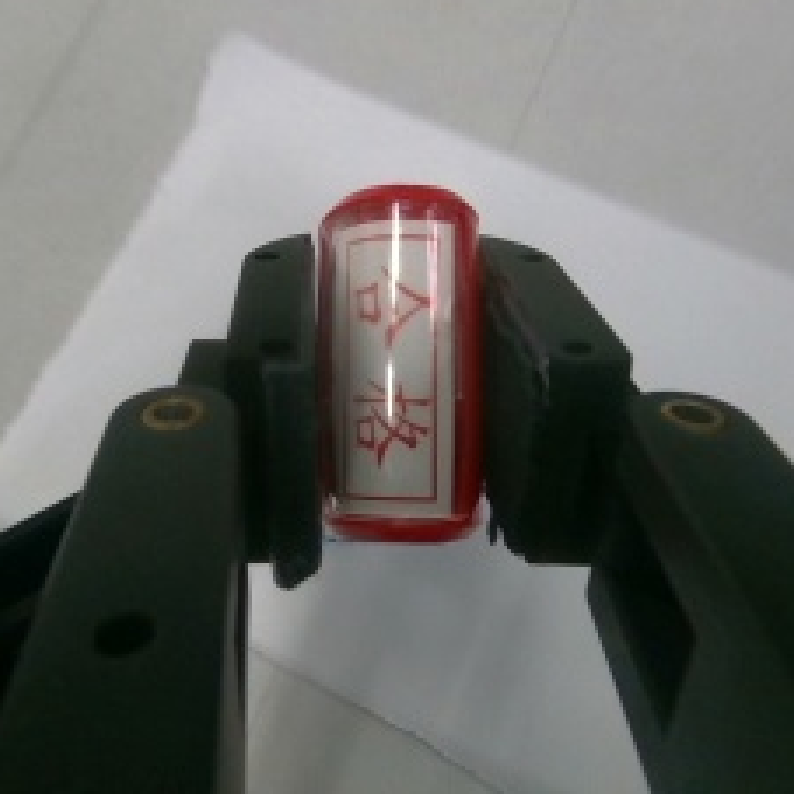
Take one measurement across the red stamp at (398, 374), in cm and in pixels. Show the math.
Real size ≈ 4.8 cm
Endpoints: (398, 187), (398, 540)
Apparent size = 540 - 187 = 353 px
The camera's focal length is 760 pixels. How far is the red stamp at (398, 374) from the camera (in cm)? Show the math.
Distance = focal length × real size / apparent size = 760 × 4.8 / 353 = 10.3 cm
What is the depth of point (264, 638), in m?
0.137
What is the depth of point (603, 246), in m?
0.152
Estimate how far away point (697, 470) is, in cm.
7.1
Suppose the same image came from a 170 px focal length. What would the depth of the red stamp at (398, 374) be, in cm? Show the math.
Distance = focal length × real size / apparent size = 170 × 4.8 / 353 = 2.3 cm
